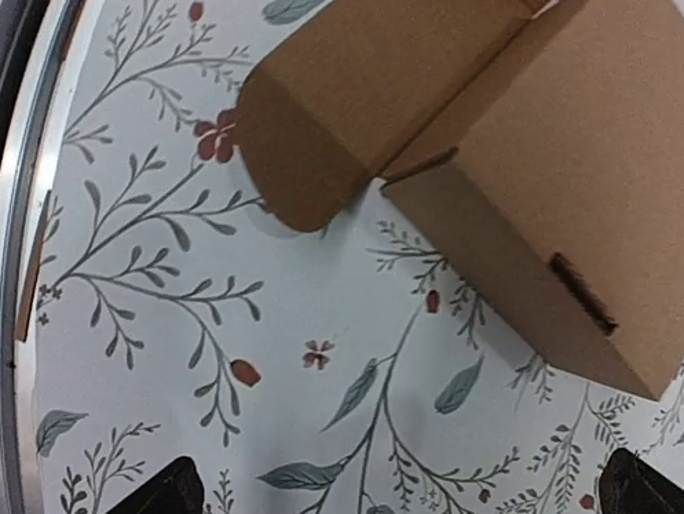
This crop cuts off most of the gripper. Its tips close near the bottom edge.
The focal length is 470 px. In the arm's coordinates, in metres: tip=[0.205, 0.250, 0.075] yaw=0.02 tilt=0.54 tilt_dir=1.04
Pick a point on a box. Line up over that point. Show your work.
Box: at (569, 148)
Spot straight below the gripper: (342, 401)
Gap right in the picture: about 0.049 m
Gap up in the picture: about 0.078 m
Picture right, in the arm's axes = (cos(yaw), sin(yaw)) = (cos(0.02), sin(0.02)) = (1.000, 0.020)
Picture up, in the arm's axes = (-sin(yaw), cos(yaw)) = (-0.020, 1.000)
Move = gap right * picture right + gap up * picture up = 0.049 * (1.000, 0.020) + 0.078 * (-0.020, 1.000) = (0.047, 0.079) m
New position = tip + move = (0.205, 0.250) + (0.047, 0.079) = (0.252, 0.329) m
Distance to move = sqrt(0.047^2 + 0.079^2) = 0.092 m
Lined up before the move (within 0.02 m)? 0.092 >= 0.02, so no
